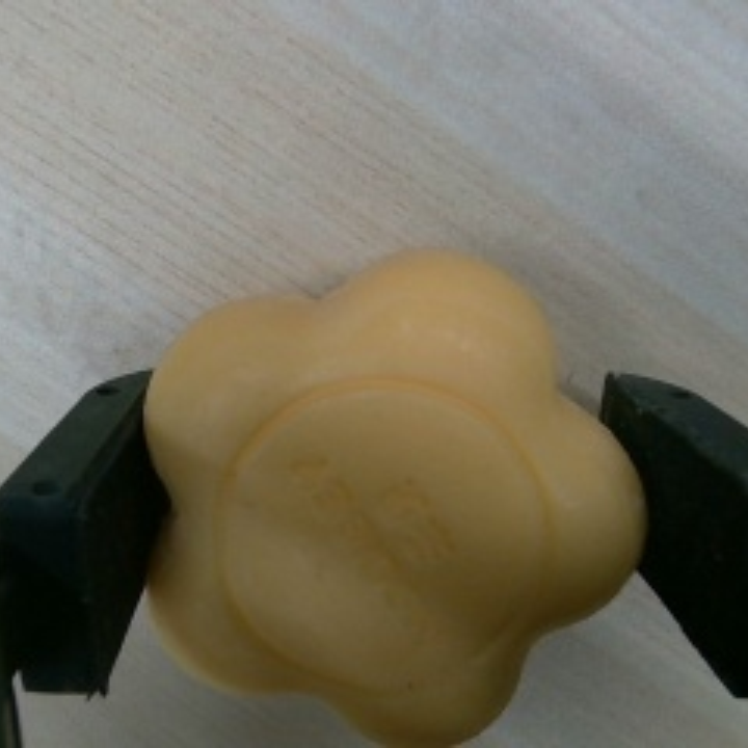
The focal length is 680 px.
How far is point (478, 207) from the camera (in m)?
0.106
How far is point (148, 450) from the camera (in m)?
0.084
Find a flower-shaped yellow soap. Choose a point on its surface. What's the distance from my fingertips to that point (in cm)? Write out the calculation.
Where the fingertips would meet: at (376, 413), depth ≈ 11.2 cm
Flower-shaped yellow soap: at (409, 522), depth ≈ 7.1 cm
Ahead = object depth - fingertip depth = 7.1 - 11.2 = -4.1 cm
Right of the fingertips ≈ 0.0 cm
Down from the fingertips ≈ 0.9 cm
Straight-line distance = √(ahead² + right² + down²) = √((-4.1)² + 0.0² + 0.9²) = 4.2 cm
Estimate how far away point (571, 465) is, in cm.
7.5
